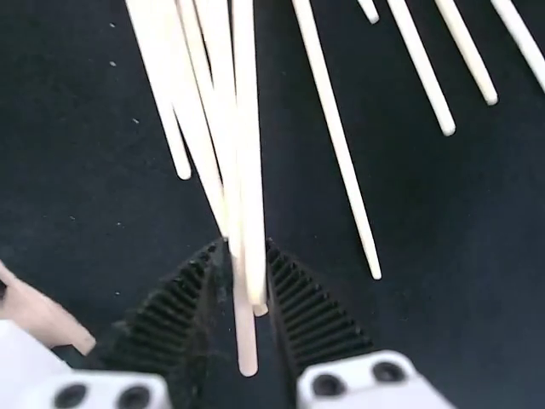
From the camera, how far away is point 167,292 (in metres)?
0.10

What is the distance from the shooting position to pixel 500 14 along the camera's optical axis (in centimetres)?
16.8

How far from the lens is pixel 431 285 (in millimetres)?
218

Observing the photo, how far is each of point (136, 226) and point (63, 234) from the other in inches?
1.19

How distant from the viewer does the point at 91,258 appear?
6.81 inches

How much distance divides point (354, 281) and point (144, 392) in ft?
0.50

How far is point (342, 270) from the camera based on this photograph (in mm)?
203

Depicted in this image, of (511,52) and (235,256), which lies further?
(511,52)

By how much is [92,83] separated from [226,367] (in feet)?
0.51

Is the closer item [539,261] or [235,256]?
[235,256]

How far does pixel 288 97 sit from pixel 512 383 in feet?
0.83

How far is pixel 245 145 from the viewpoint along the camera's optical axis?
4.85 inches

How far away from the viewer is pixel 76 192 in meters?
0.16

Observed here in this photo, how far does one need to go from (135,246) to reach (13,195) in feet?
0.17

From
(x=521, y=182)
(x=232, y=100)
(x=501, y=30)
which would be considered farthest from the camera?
(x=521, y=182)

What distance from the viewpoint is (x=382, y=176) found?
186 mm

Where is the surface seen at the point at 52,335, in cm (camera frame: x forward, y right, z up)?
(18.5, -10.3, -6.5)

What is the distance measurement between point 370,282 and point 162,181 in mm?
122

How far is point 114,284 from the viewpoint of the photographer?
17.9 cm

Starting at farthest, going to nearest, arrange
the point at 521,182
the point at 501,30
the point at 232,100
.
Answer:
the point at 521,182 → the point at 501,30 → the point at 232,100

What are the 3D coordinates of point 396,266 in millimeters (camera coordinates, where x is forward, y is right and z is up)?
(209, 69, -36)

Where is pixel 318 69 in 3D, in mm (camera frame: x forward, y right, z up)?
(161, 21, 54)
